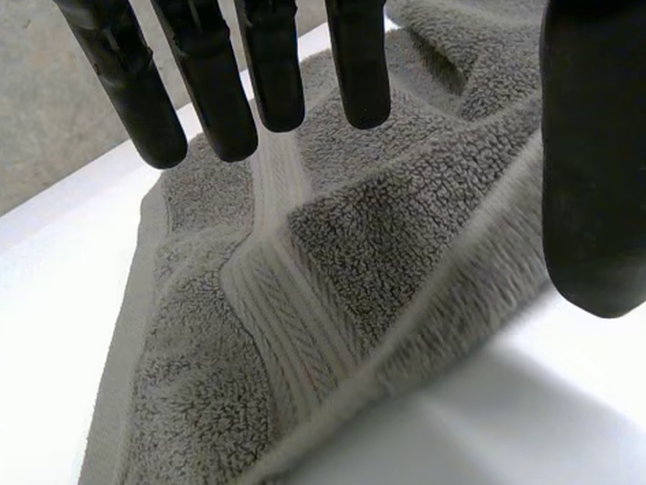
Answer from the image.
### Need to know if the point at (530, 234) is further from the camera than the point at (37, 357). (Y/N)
N.

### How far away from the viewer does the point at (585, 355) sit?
Approx. 13.9 cm.

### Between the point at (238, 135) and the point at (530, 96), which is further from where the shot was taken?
The point at (530, 96).

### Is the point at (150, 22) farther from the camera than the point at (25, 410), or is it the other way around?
The point at (150, 22).

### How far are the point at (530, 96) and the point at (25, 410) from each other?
Approx. 26.6 cm.

